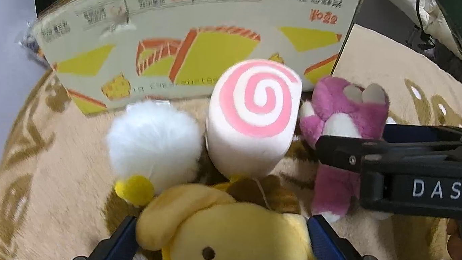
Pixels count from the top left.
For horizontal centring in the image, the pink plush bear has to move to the left.
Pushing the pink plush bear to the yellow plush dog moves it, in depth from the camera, closer
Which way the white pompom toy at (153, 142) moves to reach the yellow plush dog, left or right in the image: right.
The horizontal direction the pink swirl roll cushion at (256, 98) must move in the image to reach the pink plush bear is right.
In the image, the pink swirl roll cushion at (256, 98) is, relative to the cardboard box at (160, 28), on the right.
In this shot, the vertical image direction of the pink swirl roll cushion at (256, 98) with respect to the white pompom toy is up.
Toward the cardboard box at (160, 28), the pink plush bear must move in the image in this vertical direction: up.
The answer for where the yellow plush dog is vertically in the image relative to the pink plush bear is down.
